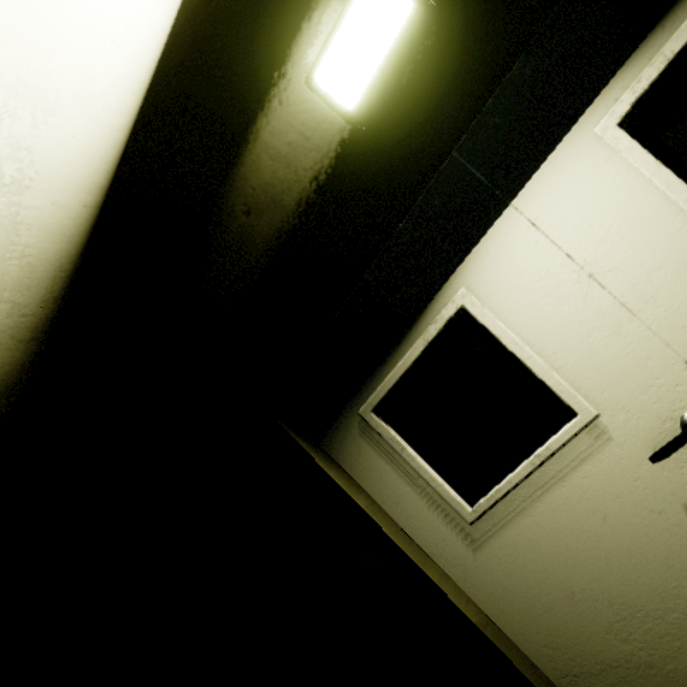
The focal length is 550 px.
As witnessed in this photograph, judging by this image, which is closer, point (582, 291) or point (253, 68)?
point (582, 291)

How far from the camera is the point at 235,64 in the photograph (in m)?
2.67

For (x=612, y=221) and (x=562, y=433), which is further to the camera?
(x=562, y=433)

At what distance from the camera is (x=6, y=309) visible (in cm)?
265

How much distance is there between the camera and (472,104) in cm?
218

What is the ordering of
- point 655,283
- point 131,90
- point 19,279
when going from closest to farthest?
point 655,283, point 131,90, point 19,279

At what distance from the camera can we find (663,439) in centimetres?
210

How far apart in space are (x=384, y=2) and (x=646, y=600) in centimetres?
258

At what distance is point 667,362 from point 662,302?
0.23 metres

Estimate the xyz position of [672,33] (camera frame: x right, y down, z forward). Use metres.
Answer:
(1.11, -1.02, 1.94)

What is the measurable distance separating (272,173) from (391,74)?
68cm

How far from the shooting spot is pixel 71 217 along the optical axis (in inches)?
101

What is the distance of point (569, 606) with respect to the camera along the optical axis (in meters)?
2.38

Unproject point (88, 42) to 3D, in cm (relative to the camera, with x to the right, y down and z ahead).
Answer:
(-86, -100, 212)

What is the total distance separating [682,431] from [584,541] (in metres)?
0.66

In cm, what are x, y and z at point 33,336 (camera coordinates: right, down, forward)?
(-154, -1, 290)

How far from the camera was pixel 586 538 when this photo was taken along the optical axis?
230 centimetres

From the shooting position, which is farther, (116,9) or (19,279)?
(19,279)

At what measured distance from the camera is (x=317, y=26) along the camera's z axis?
2.43m

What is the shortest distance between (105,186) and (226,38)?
0.80 metres

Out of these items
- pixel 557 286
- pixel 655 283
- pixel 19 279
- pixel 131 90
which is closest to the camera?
pixel 655 283

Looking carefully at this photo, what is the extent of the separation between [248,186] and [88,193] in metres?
0.68

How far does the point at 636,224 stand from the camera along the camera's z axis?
2.06 metres
